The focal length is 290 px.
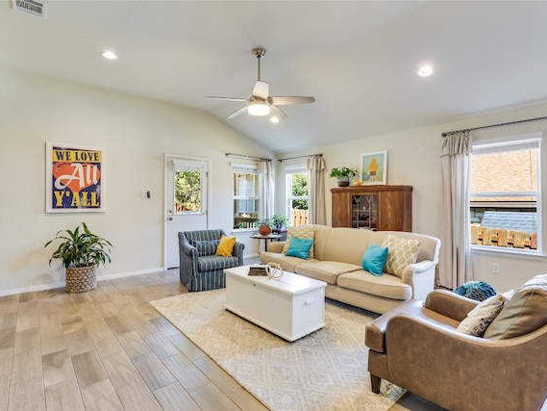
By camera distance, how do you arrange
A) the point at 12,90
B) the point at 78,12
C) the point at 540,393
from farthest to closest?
the point at 12,90
the point at 78,12
the point at 540,393

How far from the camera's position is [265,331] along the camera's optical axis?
2.80 metres

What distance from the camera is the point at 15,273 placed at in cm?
381

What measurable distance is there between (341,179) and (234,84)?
2.46 metres

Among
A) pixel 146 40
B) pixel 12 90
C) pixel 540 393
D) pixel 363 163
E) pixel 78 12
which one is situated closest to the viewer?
pixel 540 393

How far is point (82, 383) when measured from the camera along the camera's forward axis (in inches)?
77.7

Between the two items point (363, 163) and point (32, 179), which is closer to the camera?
point (32, 179)

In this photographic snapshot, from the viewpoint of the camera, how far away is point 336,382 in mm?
2049

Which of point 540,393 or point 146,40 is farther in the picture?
point 146,40

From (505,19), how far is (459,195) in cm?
215

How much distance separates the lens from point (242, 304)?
3.07 metres

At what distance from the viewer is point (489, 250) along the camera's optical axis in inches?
156

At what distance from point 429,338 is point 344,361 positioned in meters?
0.88

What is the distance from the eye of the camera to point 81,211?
4292 mm

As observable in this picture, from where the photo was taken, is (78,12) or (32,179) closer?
(78,12)

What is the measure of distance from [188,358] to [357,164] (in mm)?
4306

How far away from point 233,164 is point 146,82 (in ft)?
7.72

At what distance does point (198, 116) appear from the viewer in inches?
220

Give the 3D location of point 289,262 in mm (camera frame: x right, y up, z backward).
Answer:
(222, -789, -4004)

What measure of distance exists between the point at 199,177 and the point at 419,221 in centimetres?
399

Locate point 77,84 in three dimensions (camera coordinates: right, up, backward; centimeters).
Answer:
(-297, 183, -426)

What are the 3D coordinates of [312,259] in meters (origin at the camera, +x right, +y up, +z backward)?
(0.58, -0.80, -4.28)

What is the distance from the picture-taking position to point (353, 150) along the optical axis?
17.9ft
